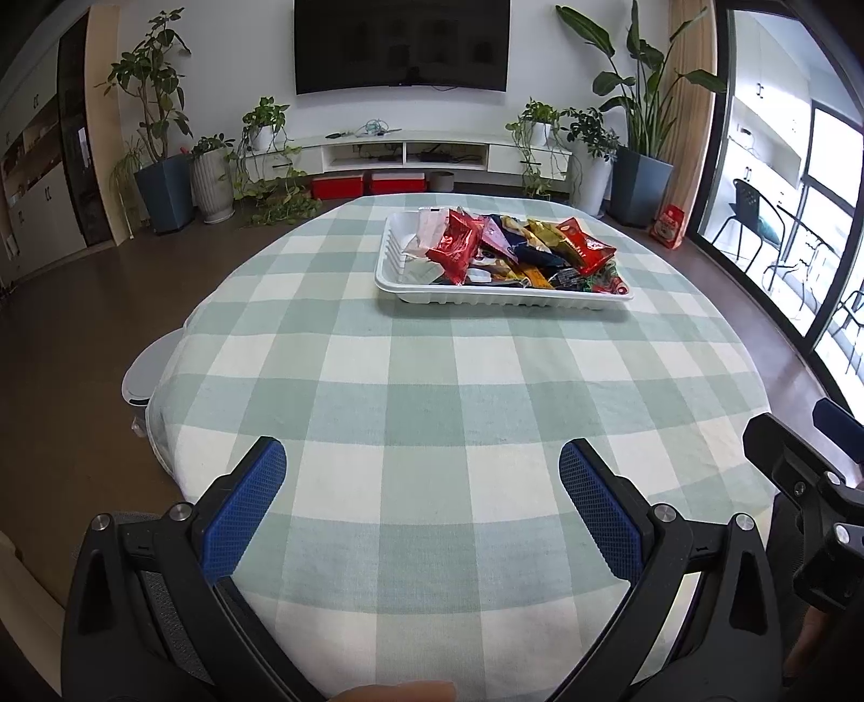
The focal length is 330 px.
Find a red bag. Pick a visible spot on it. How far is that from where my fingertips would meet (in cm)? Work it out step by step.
Where the fingertips would meet: at (420, 433), depth ≈ 13.1 cm
Red bag: at (454, 252), depth ≈ 30.7 cm
Forward = object depth − fingertip depth = 30.7 − 13.1 = 17.6 cm
Right of the fingertips ≈ 3.2 cm
Down from the fingertips ≈ -12.4 cm
Total distance = √(forward² + right² + down²) = √(17.6² + 3.2² + (-12.4)²) = 21.8 cm
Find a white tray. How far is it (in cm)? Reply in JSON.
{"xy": [400, 225], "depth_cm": 44.0}
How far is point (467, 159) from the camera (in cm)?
190.7
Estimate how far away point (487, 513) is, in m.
0.177
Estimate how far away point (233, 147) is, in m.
1.605
